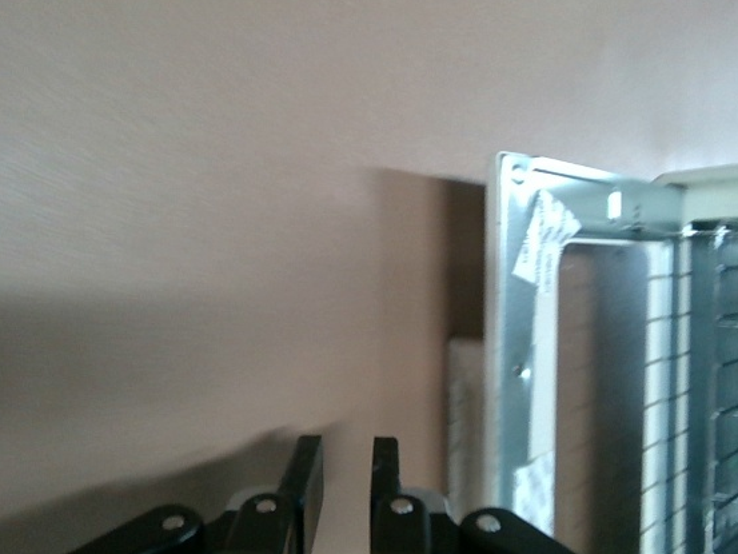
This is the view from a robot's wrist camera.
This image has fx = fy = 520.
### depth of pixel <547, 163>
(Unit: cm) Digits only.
20.6

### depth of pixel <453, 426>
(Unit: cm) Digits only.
22.8

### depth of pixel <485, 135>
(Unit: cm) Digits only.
23.9

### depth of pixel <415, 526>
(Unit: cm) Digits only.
9.9

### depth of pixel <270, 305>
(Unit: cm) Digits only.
17.1

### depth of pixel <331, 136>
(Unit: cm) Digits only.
18.5

